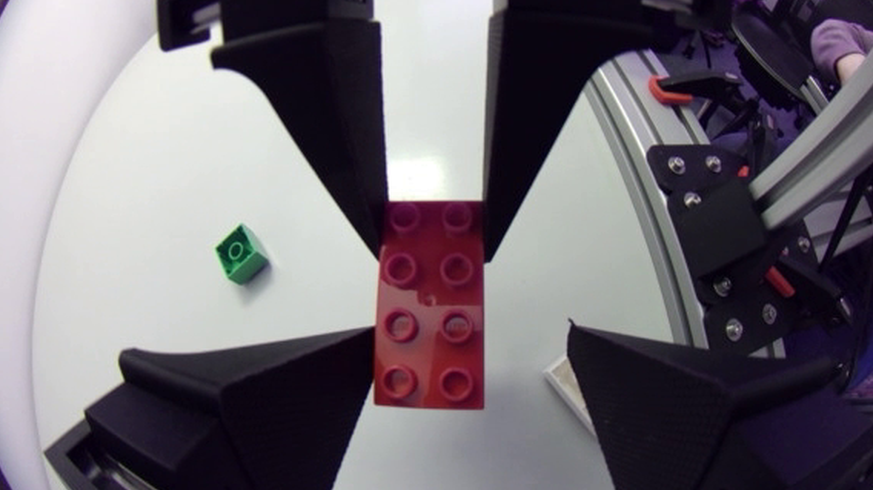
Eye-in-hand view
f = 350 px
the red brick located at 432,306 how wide 3 centimetres.
